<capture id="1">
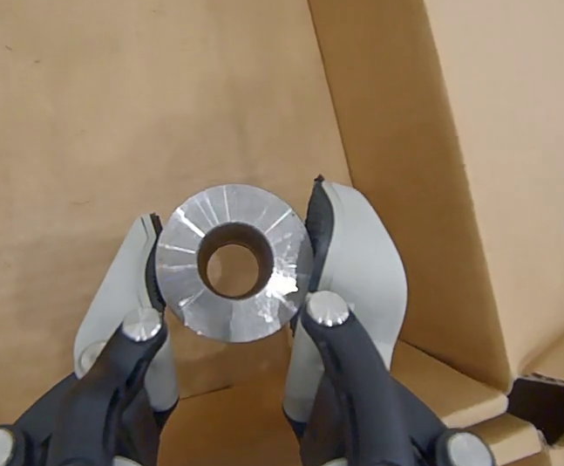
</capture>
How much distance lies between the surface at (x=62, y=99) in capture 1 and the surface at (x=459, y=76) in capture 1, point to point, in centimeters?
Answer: 14.8
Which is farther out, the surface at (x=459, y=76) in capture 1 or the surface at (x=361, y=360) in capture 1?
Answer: surface at (x=459, y=76) in capture 1
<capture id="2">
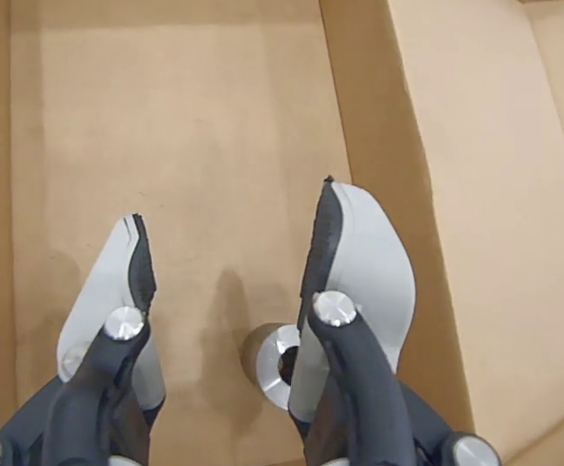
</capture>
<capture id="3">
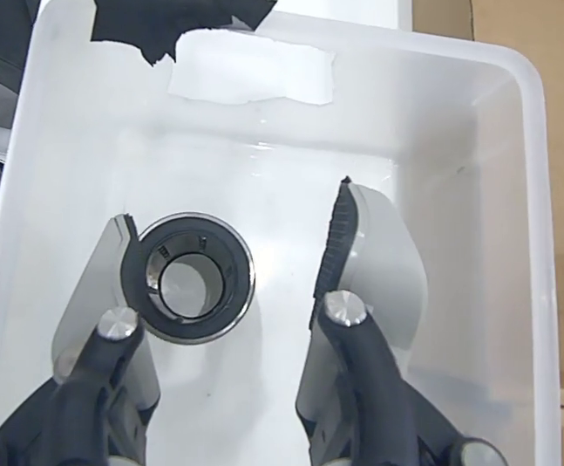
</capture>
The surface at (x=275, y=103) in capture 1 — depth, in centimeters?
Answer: 17.9
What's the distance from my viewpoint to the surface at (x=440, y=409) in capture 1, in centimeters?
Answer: 12.5
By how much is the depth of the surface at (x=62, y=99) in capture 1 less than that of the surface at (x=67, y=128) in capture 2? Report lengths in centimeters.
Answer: 7.0
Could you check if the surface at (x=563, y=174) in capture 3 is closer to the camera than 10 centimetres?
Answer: No
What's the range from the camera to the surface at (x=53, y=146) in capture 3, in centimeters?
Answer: 14.7
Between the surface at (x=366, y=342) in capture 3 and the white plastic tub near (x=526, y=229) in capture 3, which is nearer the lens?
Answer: surface at (x=366, y=342) in capture 3
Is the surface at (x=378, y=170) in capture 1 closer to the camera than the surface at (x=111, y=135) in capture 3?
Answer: Yes
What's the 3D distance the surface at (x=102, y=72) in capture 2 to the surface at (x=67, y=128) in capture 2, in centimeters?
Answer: 4.1
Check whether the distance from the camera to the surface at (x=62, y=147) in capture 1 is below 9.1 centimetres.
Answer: No
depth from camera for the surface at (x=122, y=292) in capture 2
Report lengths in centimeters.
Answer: 9.7
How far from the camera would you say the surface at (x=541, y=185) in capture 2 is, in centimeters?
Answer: 27.9
